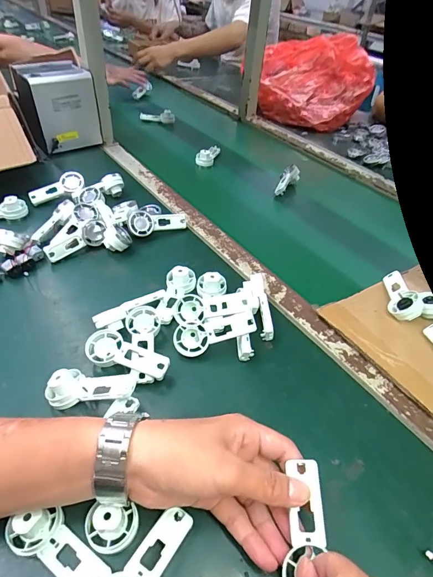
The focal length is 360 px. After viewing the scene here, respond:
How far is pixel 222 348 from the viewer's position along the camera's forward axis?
0.421m

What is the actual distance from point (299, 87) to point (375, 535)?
1089 millimetres

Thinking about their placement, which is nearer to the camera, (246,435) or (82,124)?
(246,435)

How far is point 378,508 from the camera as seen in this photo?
31.4 centimetres

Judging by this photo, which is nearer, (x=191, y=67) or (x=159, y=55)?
(x=159, y=55)

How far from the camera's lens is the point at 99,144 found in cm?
81.4

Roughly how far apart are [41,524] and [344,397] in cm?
30.1

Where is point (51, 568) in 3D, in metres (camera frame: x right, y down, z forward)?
(-0.124, 0.211, 0.273)

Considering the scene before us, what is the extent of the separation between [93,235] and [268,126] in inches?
27.52

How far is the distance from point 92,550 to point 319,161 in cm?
90.1

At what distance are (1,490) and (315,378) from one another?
0.307 m

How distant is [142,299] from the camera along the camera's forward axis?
44.5cm

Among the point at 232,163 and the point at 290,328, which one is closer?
the point at 290,328

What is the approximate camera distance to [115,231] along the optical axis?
1.763 ft

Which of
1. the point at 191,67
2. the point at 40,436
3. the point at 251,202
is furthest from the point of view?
the point at 191,67

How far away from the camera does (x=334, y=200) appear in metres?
0.837

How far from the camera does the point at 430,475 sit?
0.333 meters

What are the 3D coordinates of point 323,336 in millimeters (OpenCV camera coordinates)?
(133, 60, 451)

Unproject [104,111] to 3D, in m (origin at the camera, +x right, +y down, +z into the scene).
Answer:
(-0.250, -0.396, 0.813)

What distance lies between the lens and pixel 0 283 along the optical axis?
1.614 feet

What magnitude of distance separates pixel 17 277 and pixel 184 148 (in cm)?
68.8

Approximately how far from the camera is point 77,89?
0.736m

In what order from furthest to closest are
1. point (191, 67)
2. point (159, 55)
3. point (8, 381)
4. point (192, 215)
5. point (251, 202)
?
1. point (191, 67)
2. point (159, 55)
3. point (251, 202)
4. point (192, 215)
5. point (8, 381)
